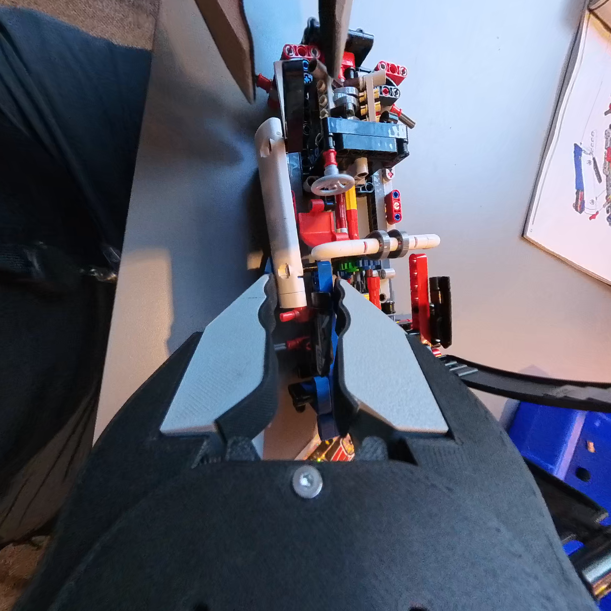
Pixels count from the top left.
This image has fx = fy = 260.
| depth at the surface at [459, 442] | 6 cm. |
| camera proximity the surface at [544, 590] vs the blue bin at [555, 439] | The surface at [544, 590]. |
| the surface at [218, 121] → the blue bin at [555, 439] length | 36 cm. |
